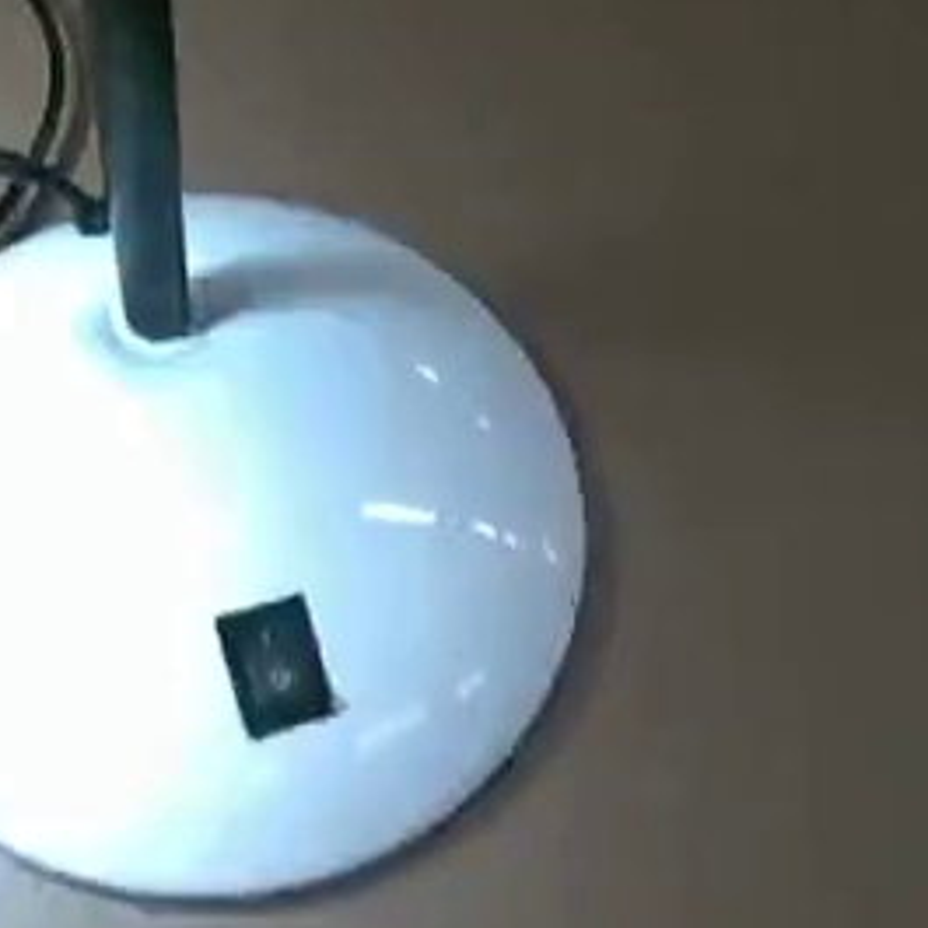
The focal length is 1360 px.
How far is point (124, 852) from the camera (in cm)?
23.4
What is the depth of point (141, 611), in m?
0.243
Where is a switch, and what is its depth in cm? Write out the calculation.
Position in the image: (274, 667)
Opposite edges: (258, 607), (293, 725)
Apparent size = sqrt((293 - 258)^2 + (725 - 607)^2) = 123 px
True size: about 2.2 cm
Distance = focal length * true size / apparent size = 1360 * 2.2 / 123 = 24.3 cm
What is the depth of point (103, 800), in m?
0.235
